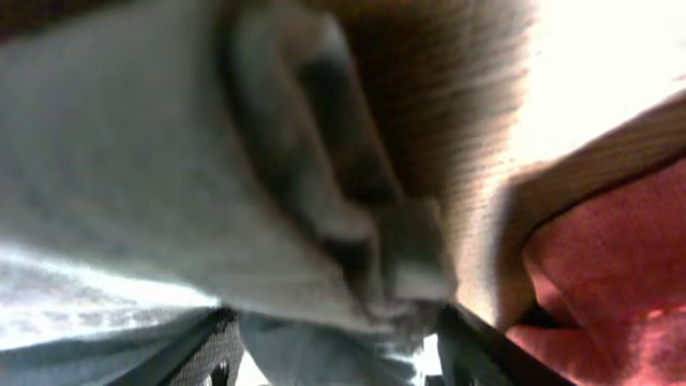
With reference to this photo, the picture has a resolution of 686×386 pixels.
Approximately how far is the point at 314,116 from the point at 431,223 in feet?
0.102

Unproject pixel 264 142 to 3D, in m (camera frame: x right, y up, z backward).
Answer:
(-0.009, 0.006, -0.042)

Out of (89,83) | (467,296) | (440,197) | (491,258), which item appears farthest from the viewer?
(467,296)

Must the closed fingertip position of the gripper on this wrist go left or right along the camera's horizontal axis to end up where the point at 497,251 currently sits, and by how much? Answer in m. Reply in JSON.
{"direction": "right", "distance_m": 0.035}

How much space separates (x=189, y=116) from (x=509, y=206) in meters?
0.053

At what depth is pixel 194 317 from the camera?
0.079 metres

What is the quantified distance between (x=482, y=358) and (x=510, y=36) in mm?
59

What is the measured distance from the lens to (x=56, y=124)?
0.037 metres

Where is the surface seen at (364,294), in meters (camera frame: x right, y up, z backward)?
(0.005, -0.019, -0.066)

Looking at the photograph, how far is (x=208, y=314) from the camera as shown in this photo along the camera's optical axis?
0.080m

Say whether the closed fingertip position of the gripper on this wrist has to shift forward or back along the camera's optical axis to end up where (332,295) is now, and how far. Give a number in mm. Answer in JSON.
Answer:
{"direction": "back", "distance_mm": 30}

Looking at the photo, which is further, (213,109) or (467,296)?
(467,296)

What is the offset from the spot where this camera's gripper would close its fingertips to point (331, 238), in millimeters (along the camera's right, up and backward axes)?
(-1, 27, 39)

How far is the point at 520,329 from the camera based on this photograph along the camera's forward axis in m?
0.110

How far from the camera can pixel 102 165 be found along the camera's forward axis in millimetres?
41

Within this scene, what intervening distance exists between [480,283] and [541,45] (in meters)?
0.070

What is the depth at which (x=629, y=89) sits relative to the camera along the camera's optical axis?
4.0cm

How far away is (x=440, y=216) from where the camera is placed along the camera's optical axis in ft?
0.205

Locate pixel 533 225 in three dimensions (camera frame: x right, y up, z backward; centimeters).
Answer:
(3.7, -0.7, -6.7)

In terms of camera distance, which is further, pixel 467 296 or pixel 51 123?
pixel 467 296

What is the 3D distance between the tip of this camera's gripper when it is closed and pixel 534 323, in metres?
0.068

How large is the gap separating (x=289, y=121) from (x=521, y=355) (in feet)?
0.196

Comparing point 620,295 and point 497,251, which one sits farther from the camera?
point 497,251

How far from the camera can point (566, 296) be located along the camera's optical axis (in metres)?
0.062

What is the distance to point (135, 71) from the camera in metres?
0.035

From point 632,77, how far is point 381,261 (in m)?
0.043

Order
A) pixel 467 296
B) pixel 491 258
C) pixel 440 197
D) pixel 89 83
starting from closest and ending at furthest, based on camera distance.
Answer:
pixel 89 83 < pixel 440 197 < pixel 491 258 < pixel 467 296
